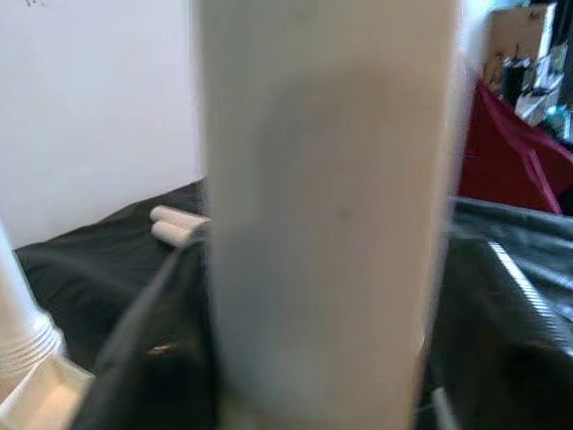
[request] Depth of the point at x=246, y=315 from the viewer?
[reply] Approximately 61 millimeters
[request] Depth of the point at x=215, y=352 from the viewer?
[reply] Approximately 65 millimeters
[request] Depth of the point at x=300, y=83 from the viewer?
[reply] Approximately 60 millimeters
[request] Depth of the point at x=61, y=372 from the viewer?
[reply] Approximately 321 millimeters
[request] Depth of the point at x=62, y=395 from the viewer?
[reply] Approximately 317 millimeters
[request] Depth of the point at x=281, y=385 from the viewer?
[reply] Approximately 62 millimeters
